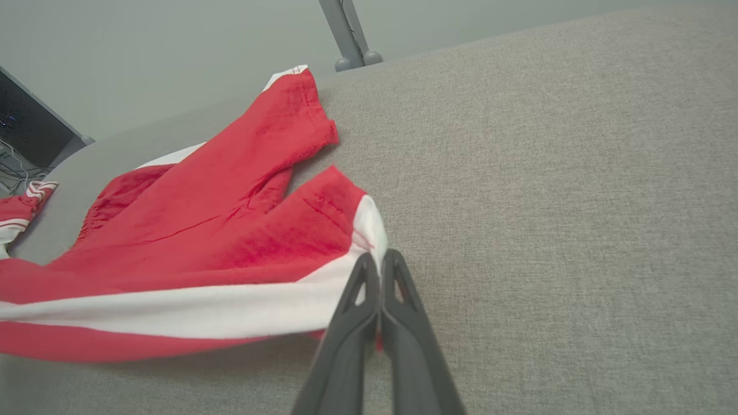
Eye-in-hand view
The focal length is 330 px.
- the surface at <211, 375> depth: 20 centimeters
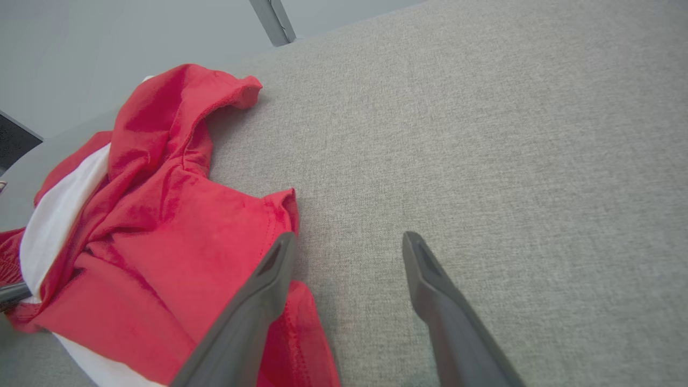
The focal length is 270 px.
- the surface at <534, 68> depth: 18 centimeters
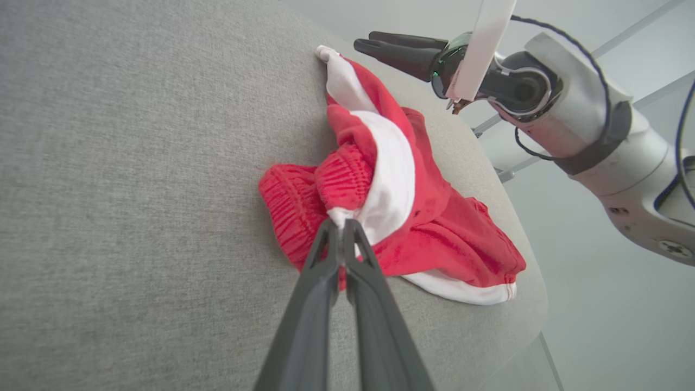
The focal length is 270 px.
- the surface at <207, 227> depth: 15 centimeters
